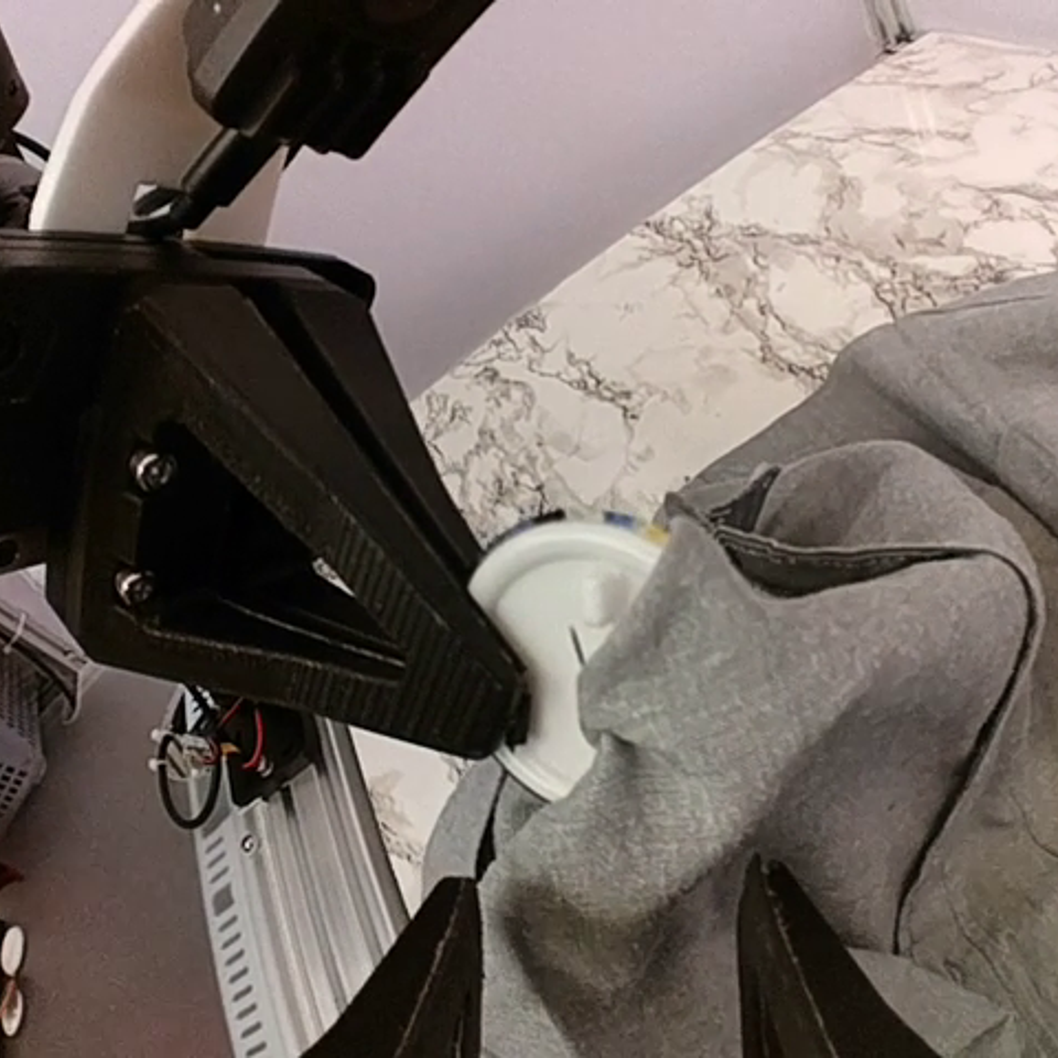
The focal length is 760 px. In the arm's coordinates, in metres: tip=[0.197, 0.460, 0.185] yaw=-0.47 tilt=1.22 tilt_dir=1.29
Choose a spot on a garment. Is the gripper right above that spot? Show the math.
Garment: pixel (990, 424)
Going straight down, the gripper lands at: (601, 908)
Gap right in the image ≈ 0.102 m
Gap up in the image ≈ 0.168 m
Image right, in the arm's axes = (cos(yaw), sin(yaw)) = (cos(-0.47), sin(-0.47)) = (0.892, -0.453)
Image up, in the arm's axes = (-sin(yaw), cos(yaw)) = (0.453, 0.892)
Move = gap right × image right + gap up × image up = 0.102 × (0.892, -0.453) + 0.168 × (0.453, 0.892) = (0.167, 0.104) m
Target = tip + move = (0.197, 0.460) + (0.167, 0.104) = (0.364, 0.564) m
Length of the move = √(0.167² + 0.104²) = 0.197 m
Lined up (within 0.02 m)? 0.197 ≥ 0.02, so no
